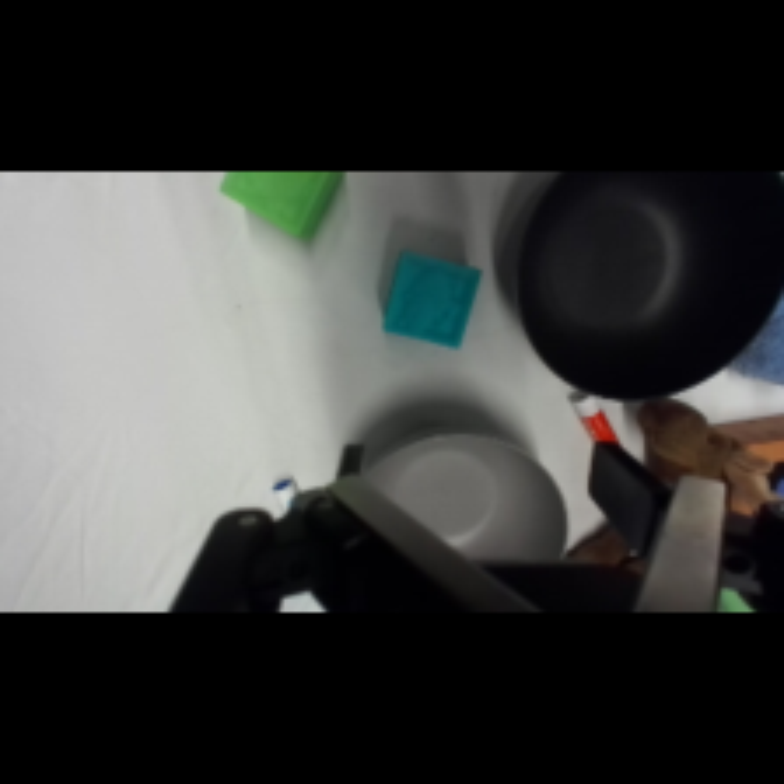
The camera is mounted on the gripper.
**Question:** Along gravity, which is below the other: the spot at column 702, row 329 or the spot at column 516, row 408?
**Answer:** spot at column 516, row 408

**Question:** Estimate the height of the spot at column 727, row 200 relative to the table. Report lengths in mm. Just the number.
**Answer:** 34

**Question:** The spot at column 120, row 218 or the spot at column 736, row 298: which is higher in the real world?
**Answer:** spot at column 736, row 298

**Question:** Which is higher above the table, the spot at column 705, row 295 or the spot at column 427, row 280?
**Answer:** spot at column 427, row 280

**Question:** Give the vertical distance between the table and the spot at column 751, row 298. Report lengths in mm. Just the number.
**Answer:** 50

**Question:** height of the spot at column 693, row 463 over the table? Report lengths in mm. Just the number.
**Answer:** 55

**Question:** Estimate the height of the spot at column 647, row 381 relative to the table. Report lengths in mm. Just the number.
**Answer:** 47

